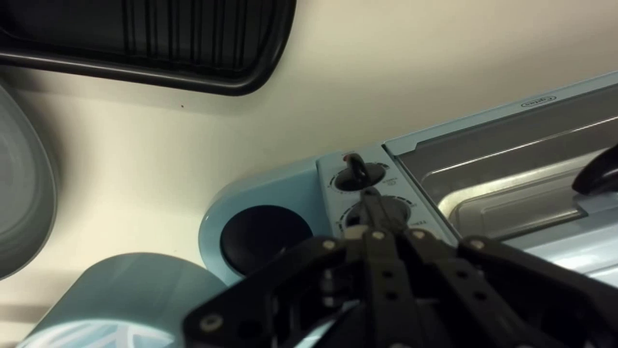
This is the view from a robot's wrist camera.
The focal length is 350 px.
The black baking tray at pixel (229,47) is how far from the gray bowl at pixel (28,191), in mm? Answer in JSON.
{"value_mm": 246}
